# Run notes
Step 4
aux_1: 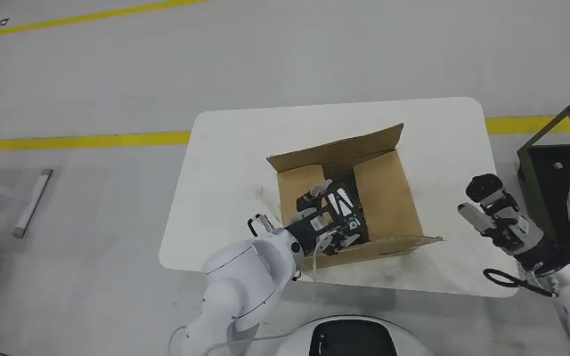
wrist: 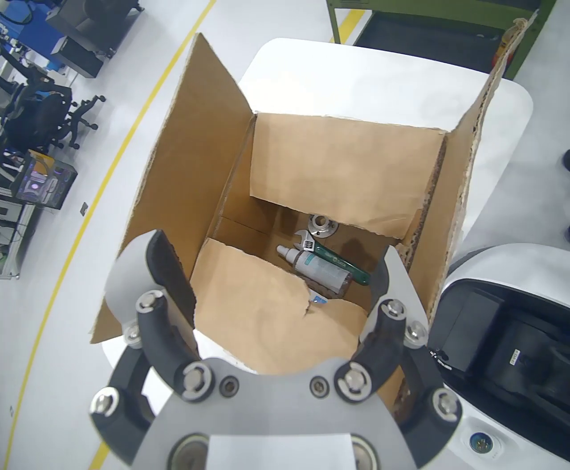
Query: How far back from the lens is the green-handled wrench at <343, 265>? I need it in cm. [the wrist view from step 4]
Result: 35.4cm
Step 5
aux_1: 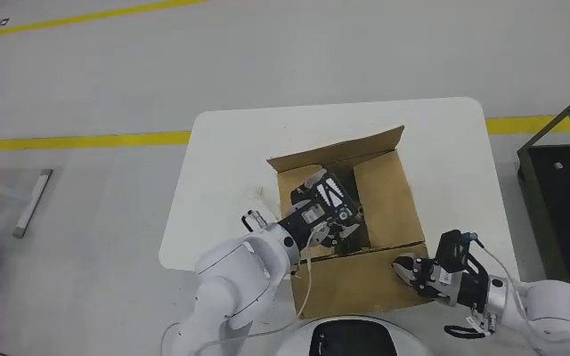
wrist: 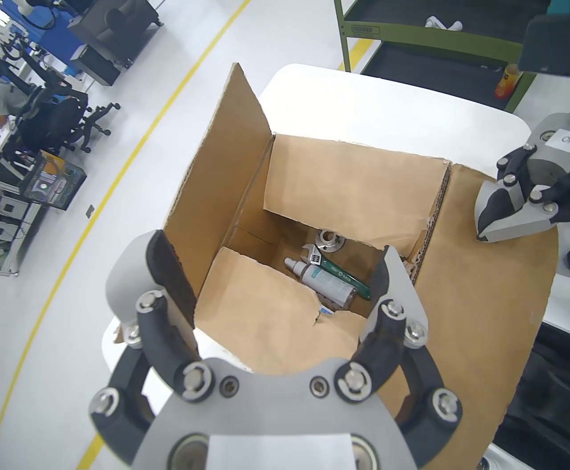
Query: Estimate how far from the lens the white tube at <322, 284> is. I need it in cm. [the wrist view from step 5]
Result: 36.1cm
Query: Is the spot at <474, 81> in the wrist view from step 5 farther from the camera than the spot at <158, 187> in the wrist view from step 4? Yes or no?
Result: yes
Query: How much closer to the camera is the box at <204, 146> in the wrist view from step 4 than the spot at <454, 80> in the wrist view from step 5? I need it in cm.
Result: 63.9cm
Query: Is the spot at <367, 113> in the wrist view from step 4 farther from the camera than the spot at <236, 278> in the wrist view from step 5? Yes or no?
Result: yes
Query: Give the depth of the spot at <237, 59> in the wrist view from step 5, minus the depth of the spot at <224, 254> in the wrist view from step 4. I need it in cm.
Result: 139.4cm
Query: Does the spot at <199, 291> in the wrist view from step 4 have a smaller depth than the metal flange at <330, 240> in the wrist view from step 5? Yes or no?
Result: yes
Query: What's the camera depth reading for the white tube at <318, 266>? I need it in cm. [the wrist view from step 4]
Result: 35.6cm
